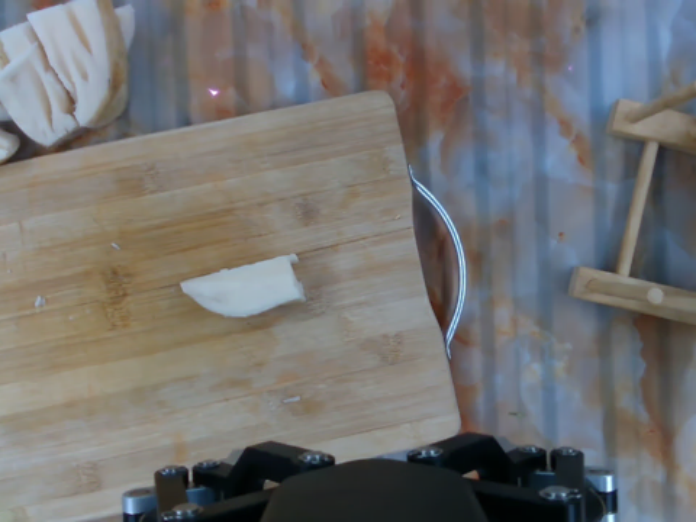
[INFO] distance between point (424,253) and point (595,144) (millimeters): 139
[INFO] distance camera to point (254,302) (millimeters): 403
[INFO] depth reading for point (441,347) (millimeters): 431
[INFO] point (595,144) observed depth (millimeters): 445
